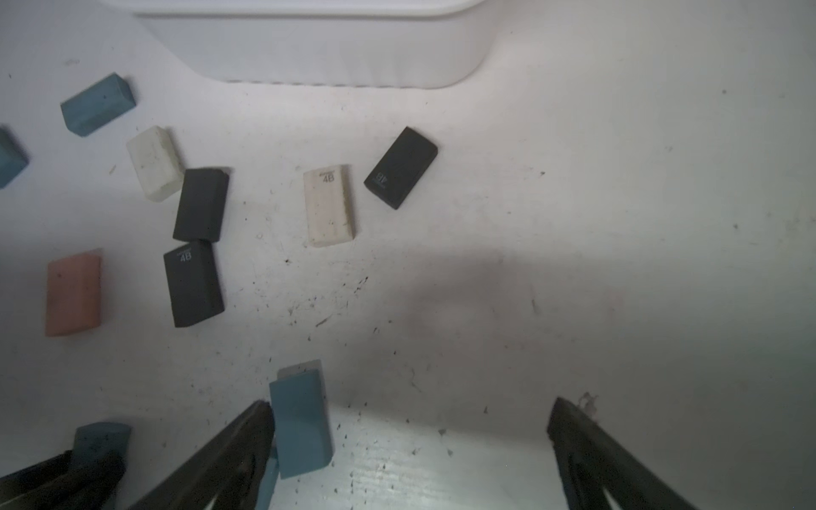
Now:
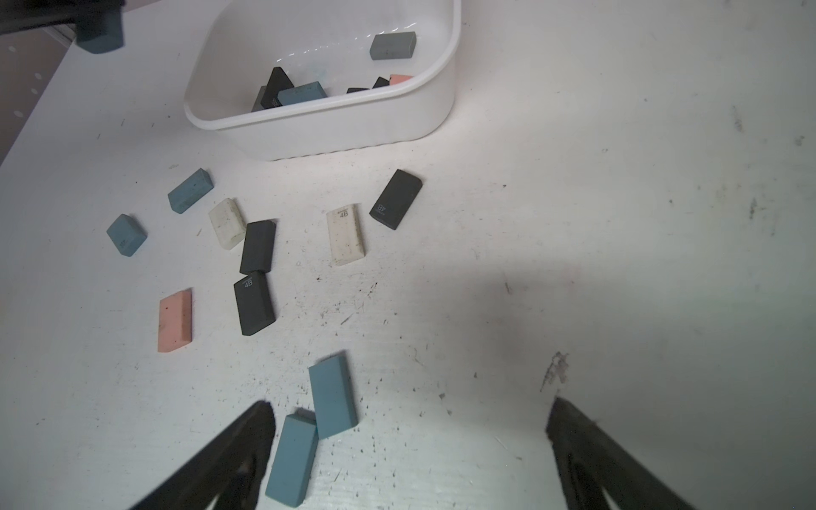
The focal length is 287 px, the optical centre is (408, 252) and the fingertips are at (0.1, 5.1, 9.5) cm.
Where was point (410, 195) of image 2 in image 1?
[421, 165]
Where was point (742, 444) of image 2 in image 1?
out of view
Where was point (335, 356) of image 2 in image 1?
[307, 367]
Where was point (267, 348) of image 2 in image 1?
[212, 346]
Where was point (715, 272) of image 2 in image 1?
[773, 319]
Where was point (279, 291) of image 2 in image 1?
[230, 270]
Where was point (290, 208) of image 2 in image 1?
[250, 155]
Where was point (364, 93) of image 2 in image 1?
[368, 4]
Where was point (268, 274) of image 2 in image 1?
[216, 245]
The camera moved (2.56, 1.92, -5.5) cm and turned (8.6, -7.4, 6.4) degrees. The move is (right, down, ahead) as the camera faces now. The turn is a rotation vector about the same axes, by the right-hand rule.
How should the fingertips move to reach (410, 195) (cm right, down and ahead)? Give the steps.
Match in image 1: (421, 165)
Lens distortion: small
Without the rotation = (421, 165) rotated by (-8.6, 7.4, -6.4) degrees = (450, 207)
Parallax in x = 450 − 410 = 40 px
Pixels from centre = 450 − 408 = 42 px
Depth = (focal length × move right − pixels from centre × move ahead) / parallax = (287 × 2.56 − 42 × (-5.5)) / 40 = (734.72 − (-231)) / 40 = 965.72 / 40 = 24.1 cm
Right of the camera ≈ 0.2 cm
Down from the camera ≈ -4.5 cm
Offset = (right, down, depth) − fingertips = (0.2, -4.5, 24.1) − (0.1, 5.1, 9.5) = (0.1, -9.6, 14.6) cm
Between the fingers? no
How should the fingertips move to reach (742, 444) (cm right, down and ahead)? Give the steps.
Match in image 1: out of view, so can't triangulate
Estimated depth ≈ 14.8 cm
Right of the camera ≈ 17.3 cm
Down from the camera ≈ 9.3 cm
Offset = (right, down, depth) − fingertips = (17.3, 9.3, 14.8) − (0.1, 5.1, 9.5) = (17.2, 4.2, 5.3) cm
Between the fingers? no
